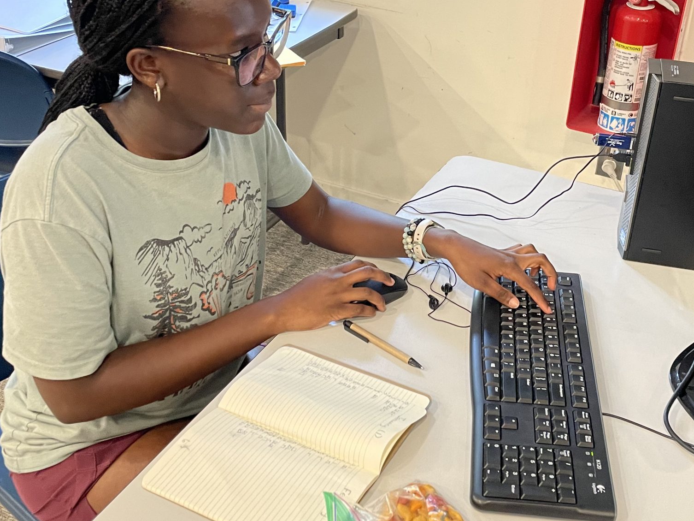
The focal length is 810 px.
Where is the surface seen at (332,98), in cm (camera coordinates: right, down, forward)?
(-4, -49, 245)

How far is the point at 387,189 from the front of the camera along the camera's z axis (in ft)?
8.34

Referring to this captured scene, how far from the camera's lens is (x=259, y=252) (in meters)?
1.22

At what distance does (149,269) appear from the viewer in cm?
102

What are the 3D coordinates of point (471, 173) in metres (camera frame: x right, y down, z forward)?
(0.23, -0.16, 1.44)

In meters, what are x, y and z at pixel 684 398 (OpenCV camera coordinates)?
(0.40, 0.16, 0.92)

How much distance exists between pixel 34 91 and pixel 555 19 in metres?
1.23

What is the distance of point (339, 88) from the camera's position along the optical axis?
2.42 metres

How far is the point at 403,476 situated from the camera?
0.82m

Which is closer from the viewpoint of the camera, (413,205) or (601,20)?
(413,205)

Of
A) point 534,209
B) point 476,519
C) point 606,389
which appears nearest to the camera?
point 476,519

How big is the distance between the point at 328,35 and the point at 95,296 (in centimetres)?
137

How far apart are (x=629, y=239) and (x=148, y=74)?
2.39 ft

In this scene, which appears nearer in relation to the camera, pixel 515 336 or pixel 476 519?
pixel 476 519

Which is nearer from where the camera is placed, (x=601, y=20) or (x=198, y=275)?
(x=198, y=275)

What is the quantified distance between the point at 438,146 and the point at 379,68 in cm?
29

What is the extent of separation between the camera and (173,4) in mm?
915

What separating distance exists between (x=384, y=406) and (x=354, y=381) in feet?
0.19

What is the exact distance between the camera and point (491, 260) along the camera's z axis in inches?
43.1

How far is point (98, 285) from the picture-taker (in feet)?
3.11

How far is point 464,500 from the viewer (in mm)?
796

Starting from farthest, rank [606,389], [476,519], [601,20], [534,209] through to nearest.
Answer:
[601,20] → [534,209] → [606,389] → [476,519]

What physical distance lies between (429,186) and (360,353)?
1.59ft
